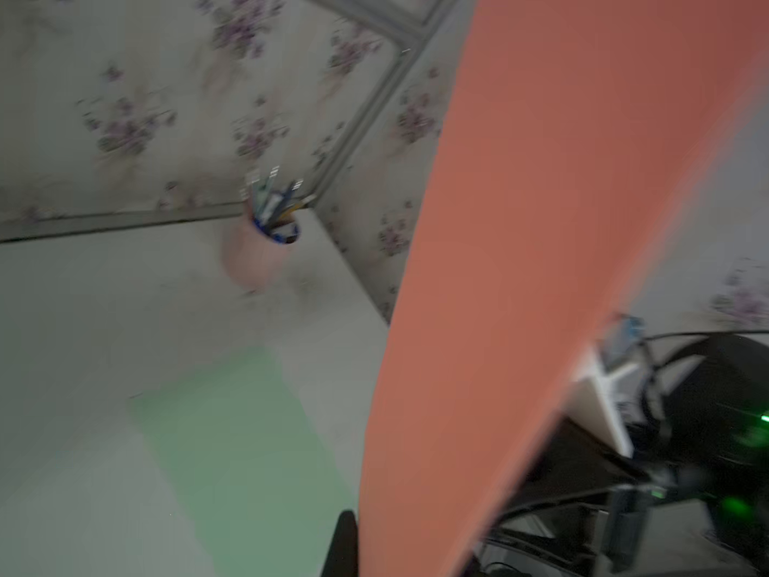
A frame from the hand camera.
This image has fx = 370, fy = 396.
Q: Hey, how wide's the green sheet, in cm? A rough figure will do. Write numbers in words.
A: Twenty centimetres.
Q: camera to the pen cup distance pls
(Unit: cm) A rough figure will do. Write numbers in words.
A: Fifty-nine centimetres.
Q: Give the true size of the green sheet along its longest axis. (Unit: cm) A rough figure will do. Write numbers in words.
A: Thirty centimetres.
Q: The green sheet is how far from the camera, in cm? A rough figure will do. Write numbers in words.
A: Fifty centimetres.
